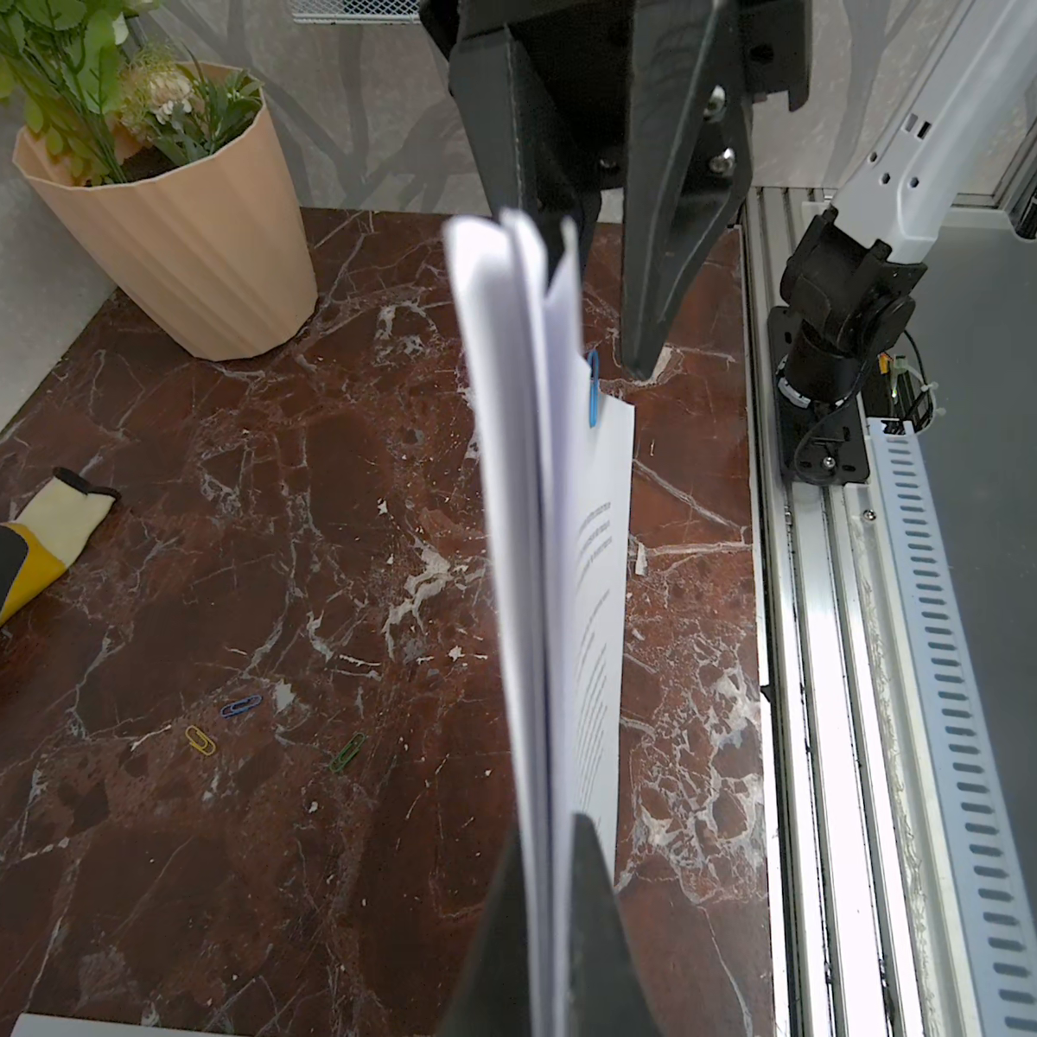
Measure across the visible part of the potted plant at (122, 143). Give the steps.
True span ≈ 17.6 cm
Endpoints: (50, 206), (212, 66)
Span in the image = √((212 − 50)² + (206 − 66)²) = 214 px
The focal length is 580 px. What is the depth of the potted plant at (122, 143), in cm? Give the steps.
Depth = focal length × true span / span in the image = 580 × 17.6 / 214 = 47.7 cm
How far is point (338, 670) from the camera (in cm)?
42.5
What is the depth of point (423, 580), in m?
0.460
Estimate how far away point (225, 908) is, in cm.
35.1
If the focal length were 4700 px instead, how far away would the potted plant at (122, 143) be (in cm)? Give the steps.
Depth = focal length × true span / span in the image = 4700 × 17.6 / 214 = 386.5 cm
